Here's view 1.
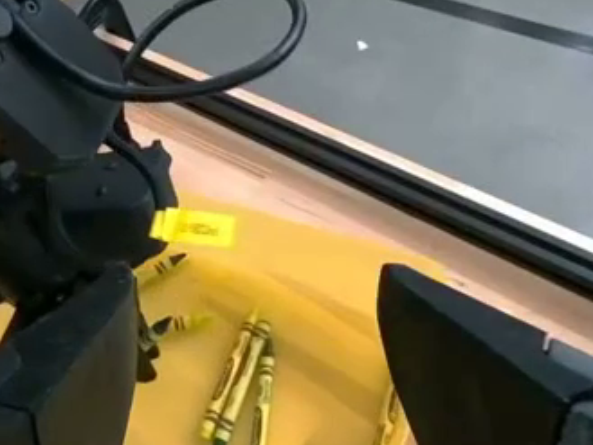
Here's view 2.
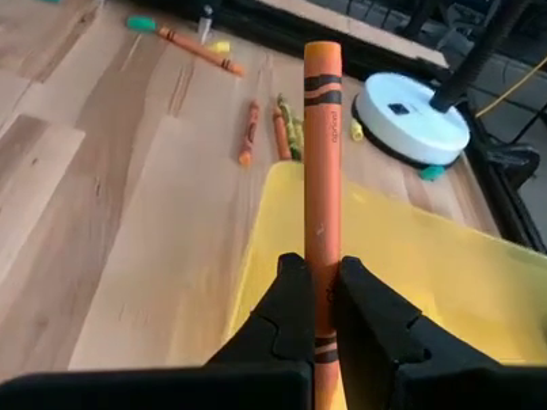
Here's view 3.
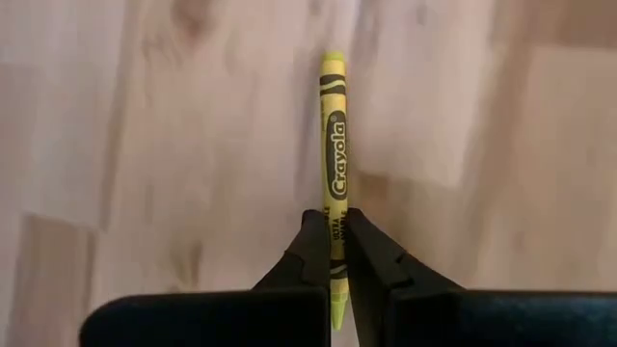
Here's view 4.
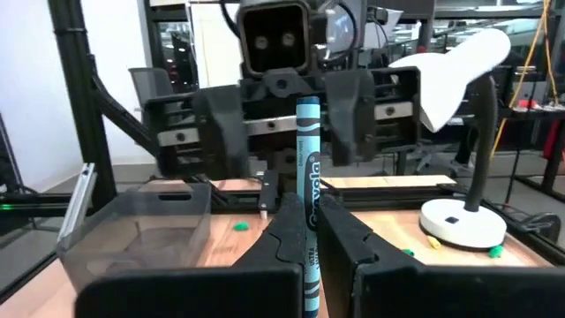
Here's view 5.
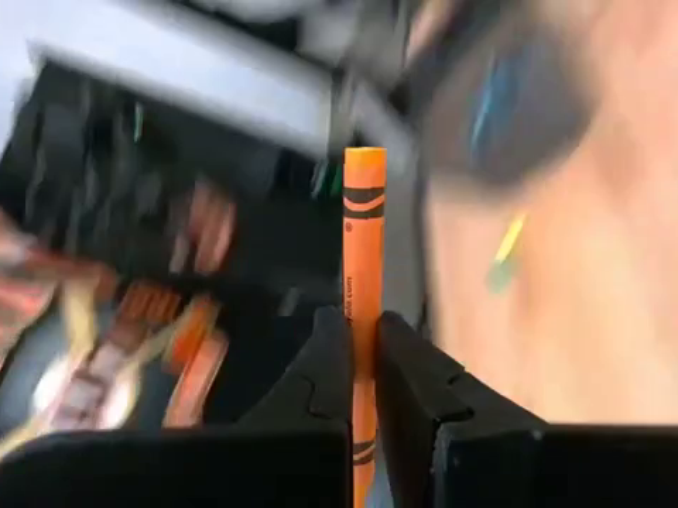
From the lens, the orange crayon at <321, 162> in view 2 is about 4 inches away.
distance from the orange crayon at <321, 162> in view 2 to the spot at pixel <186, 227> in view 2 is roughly 8 inches
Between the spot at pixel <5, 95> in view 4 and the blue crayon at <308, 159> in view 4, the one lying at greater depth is the spot at pixel <5, 95> in view 4.
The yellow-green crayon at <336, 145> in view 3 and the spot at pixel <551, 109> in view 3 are 2 inches apart.
